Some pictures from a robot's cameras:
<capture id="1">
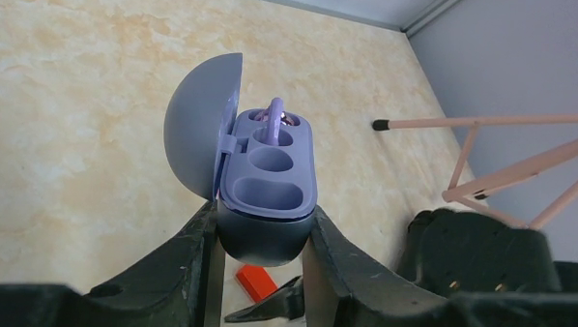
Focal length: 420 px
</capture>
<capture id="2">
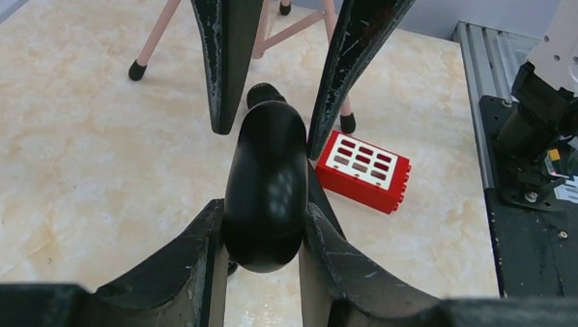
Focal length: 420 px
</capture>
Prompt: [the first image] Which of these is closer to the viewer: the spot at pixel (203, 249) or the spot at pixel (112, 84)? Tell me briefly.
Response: The spot at pixel (203, 249).

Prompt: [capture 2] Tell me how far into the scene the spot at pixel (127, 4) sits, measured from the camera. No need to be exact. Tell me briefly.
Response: About 665 millimetres from the camera.

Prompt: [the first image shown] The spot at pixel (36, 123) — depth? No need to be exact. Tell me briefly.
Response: Looks like 362 millimetres.

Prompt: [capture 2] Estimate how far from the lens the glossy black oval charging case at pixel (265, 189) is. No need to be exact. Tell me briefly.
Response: Roughly 120 millimetres.

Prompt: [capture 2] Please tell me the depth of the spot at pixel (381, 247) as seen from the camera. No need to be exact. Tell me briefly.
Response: About 452 millimetres.

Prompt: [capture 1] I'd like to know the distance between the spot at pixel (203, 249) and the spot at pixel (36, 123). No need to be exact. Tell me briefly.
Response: 340 millimetres or so.

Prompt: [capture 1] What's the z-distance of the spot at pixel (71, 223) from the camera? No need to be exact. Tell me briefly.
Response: 349 millimetres, roughly.

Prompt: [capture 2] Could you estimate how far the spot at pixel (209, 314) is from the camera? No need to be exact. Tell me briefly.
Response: Looks like 87 millimetres.

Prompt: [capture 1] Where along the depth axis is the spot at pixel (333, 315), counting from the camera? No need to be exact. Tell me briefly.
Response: 67 millimetres or so.

